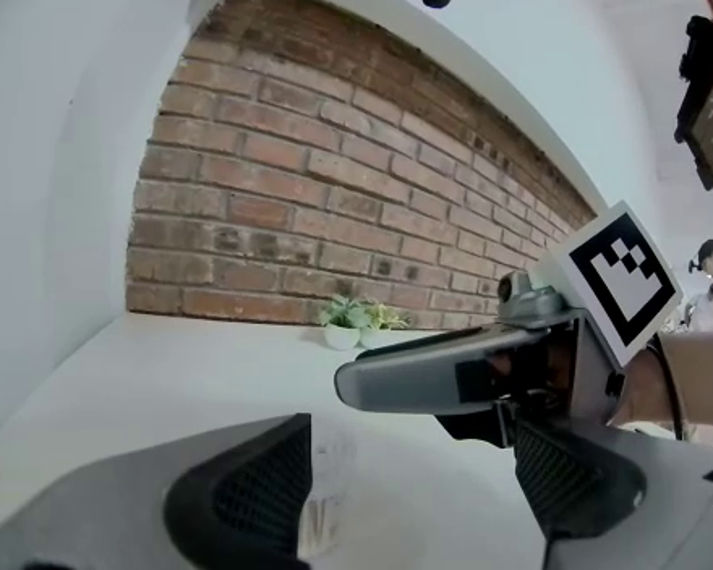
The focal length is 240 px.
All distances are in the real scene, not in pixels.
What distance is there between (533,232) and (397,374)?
3.042 ft

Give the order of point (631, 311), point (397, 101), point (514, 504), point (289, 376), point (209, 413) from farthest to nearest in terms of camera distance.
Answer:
1. point (397, 101)
2. point (289, 376)
3. point (209, 413)
4. point (514, 504)
5. point (631, 311)

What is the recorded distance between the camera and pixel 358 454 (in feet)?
0.649

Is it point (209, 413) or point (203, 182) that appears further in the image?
point (203, 182)

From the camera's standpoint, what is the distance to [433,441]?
219 mm

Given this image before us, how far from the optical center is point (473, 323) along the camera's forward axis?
69.6 centimetres

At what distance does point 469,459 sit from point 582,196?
1.261 meters

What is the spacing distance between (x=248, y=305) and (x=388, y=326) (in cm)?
26.6

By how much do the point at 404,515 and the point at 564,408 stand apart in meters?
0.139

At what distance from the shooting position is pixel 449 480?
16.8 centimetres

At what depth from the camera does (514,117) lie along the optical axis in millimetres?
535

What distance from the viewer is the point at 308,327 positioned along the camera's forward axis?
496 mm

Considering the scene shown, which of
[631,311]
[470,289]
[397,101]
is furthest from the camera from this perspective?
[470,289]

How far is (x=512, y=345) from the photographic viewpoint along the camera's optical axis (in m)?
0.098

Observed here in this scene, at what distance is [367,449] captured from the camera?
0.672ft

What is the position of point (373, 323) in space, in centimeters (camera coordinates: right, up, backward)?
(2.8, -6.5, -41.5)

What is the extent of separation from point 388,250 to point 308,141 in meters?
0.279

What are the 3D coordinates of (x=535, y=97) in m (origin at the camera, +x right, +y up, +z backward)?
(0.438, 0.510, -0.444)

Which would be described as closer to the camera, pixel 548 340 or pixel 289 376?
pixel 548 340

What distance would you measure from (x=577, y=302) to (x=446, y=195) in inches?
22.09

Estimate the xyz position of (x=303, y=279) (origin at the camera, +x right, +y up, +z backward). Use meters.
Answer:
(-0.105, 0.011, -0.494)

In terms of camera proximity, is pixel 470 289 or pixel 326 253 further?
pixel 470 289

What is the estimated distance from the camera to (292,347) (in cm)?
40.1
